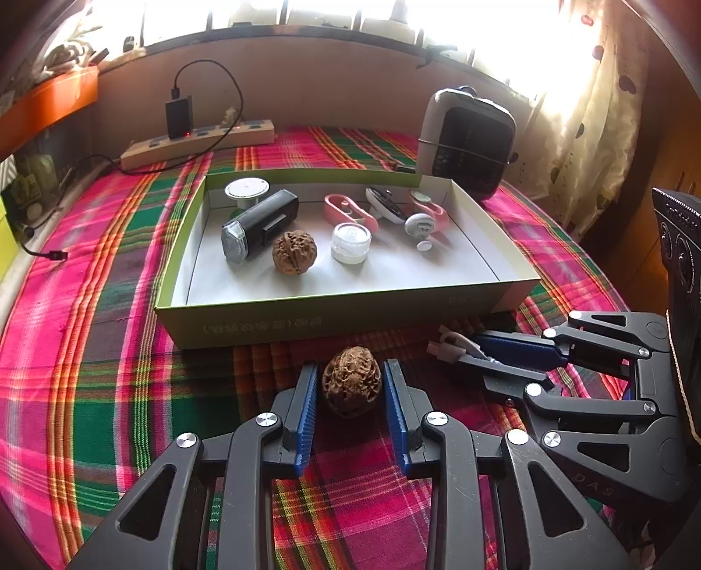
<question>To carry something from the grey heater at (467, 142) over to the power strip at (197, 140), which direction in the camera image does the arm travel, right or left?</question>
<answer>left</answer>
<question>If you tore the picture into two strips with a vertical tear separating the brown walnut at (352, 385) from the grey heater at (467, 142), which strip would the brown walnut at (352, 385) be on, the left or right strip?</question>
<answer>left</answer>
<question>Measured horizontally, which side edge of the photo is a longer distance from the power strip at (197, 140): right or left?</question>
<answer>right</answer>
